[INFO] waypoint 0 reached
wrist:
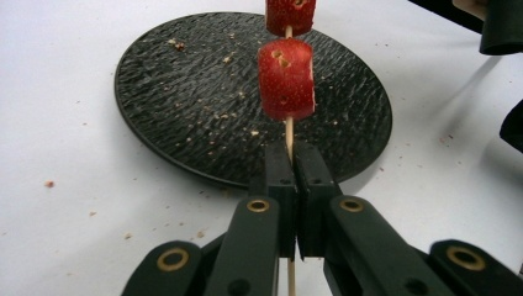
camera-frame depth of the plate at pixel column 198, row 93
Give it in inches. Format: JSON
{"estimate_in": 7.9}
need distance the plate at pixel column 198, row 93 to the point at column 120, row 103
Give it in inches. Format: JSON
{"estimate_in": 2.2}
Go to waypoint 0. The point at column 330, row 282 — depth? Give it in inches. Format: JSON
{"estimate_in": 3.0}
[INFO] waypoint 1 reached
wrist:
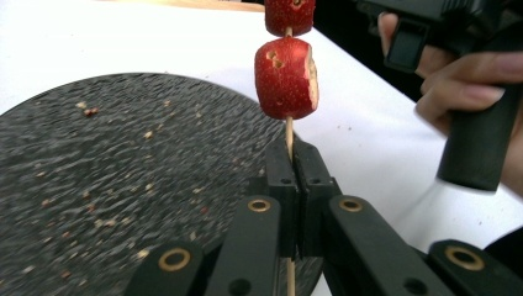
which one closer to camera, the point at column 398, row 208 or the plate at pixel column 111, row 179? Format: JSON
{"estimate": "plate at pixel column 111, row 179"}
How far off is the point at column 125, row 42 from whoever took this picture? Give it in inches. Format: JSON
{"estimate_in": 11.3}
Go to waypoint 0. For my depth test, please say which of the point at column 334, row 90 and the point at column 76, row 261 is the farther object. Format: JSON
{"estimate": "point at column 334, row 90"}
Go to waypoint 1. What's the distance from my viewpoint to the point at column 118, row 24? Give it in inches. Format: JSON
{"estimate_in": 12.2}
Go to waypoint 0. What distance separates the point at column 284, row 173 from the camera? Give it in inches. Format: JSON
{"estimate_in": 3.3}
